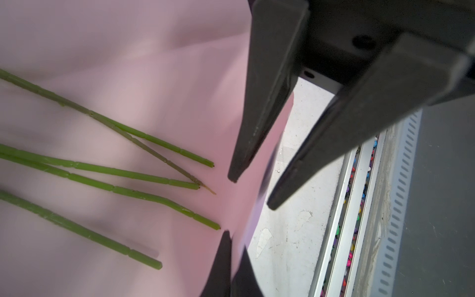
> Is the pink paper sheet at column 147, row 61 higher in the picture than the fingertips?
yes
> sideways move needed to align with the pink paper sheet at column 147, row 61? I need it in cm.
left by 8.6 cm
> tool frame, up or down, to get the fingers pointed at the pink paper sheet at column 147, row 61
up
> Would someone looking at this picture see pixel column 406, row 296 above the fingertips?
no
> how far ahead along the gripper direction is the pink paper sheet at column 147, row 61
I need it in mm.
128 mm
